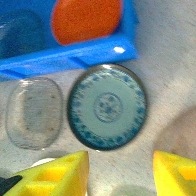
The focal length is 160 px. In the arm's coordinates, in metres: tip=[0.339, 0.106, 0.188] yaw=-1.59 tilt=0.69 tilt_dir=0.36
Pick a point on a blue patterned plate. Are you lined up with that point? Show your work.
Blue patterned plate: at (107, 107)
Going straight down, the gripper lands at: (152, 138)
Gap right in the picture ≈ -0.076 m
Gap up in the picture ≈ 0.056 m
Picture right, in the arm's axes = (cos(yaw), sin(yaw)) = (cos(-1.59), sin(-1.59)) = (-0.019, -1.000)
Picture up, in the arm's axes = (-sin(yaw), cos(yaw)) = (1.000, -0.019)
Move = gap right × picture right + gap up × picture up = -0.076 × (-0.019, -1.000) + 0.056 × (1.000, -0.019) = (0.057, 0.075) m
New position = tip + move = (0.339, 0.106) + (0.057, 0.075) = (0.396, 0.181) m
Distance to move = √(0.057² + 0.075²) = 0.094 m
Lined up (within 0.02 m)? 0.094 ≥ 0.02, so no
